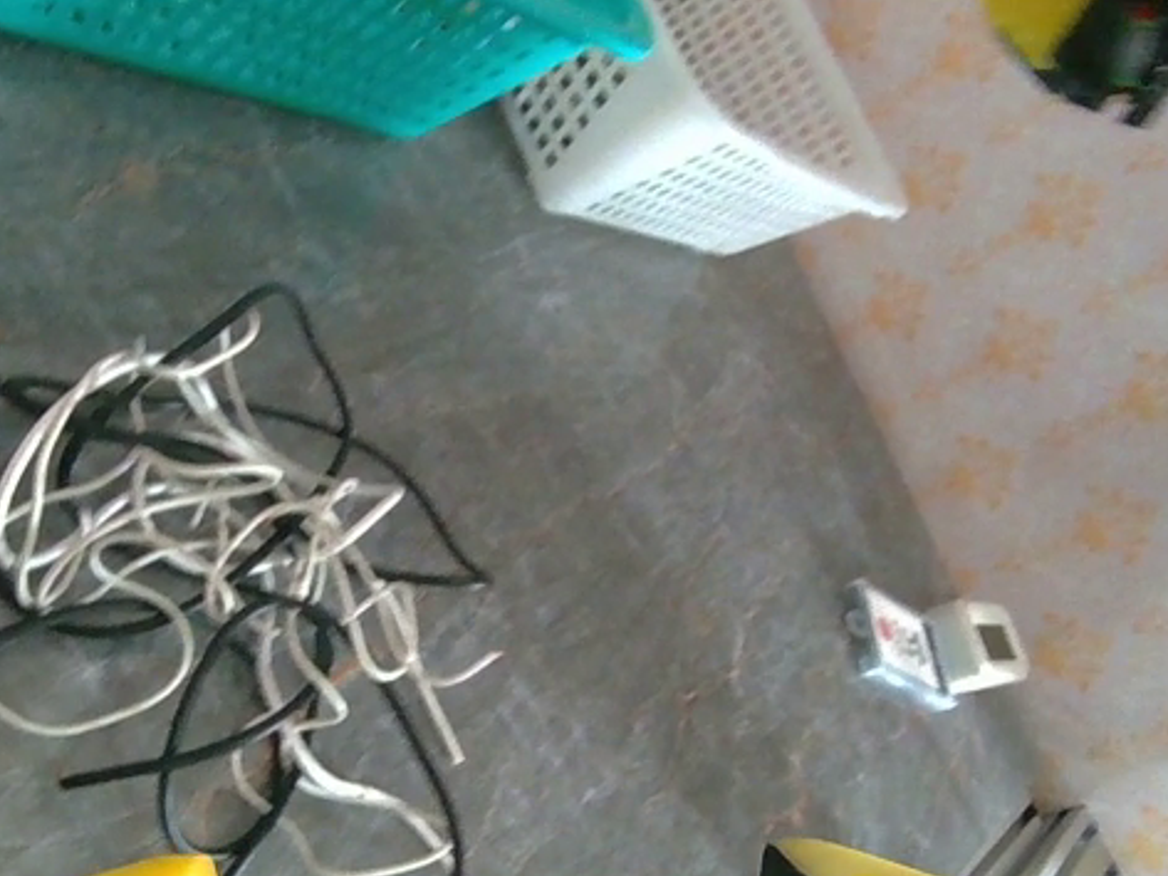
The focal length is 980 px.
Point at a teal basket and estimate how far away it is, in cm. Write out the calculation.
Pixel: (387, 35)
Edges: (33, 37), (652, 37)
Apparent size = 652 − 33 = 619 px
True size ≈ 21.7 cm
Distance from the camera = focal length × true size / apparent size = 980 × 21.7 / 619 = 34.4 cm
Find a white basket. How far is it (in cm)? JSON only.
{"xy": [728, 142], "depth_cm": 40.2}
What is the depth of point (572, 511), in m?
0.397
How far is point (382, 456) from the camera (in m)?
0.330
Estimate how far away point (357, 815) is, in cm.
26.8
